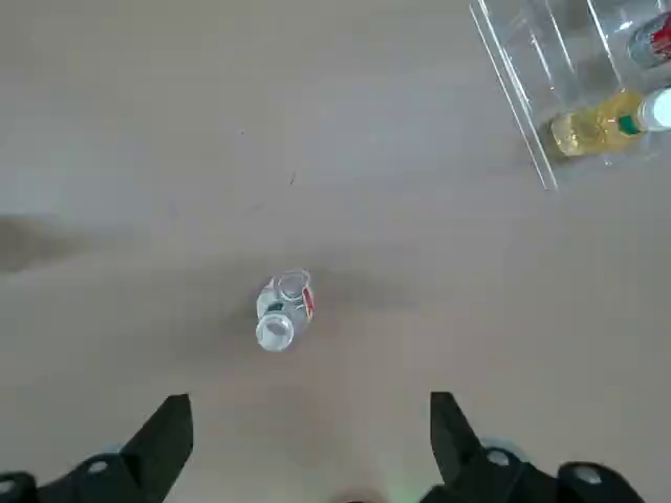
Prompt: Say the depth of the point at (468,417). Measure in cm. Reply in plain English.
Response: Looks like 66.5 cm.

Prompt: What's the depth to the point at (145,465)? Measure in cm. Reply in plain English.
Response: Somewhere near 10.7 cm.

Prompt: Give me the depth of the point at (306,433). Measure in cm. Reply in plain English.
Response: Somewhere near 67.4 cm.

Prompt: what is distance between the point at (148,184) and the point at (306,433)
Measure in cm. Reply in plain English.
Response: Straight line: 47.1 cm.

